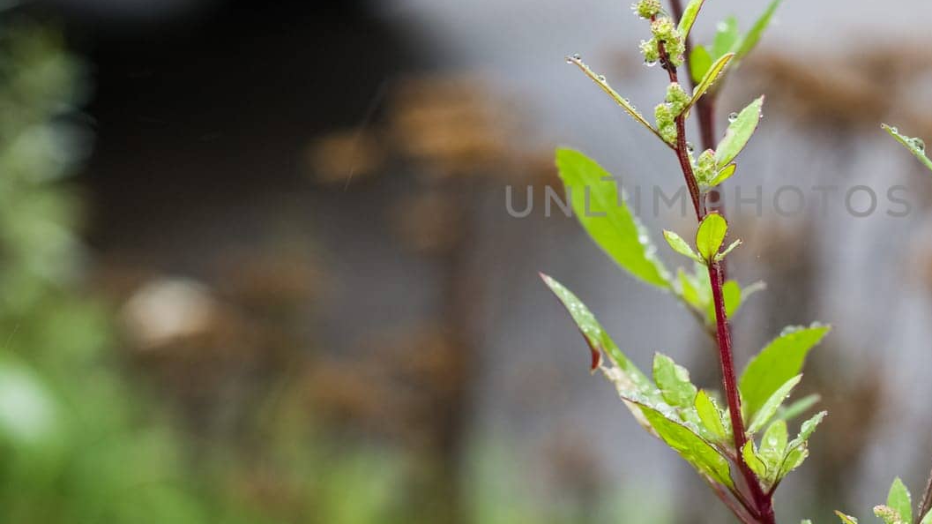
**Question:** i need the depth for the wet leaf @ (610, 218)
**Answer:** Approx. 23.9 cm

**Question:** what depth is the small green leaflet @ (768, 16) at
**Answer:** Approx. 25.1 cm

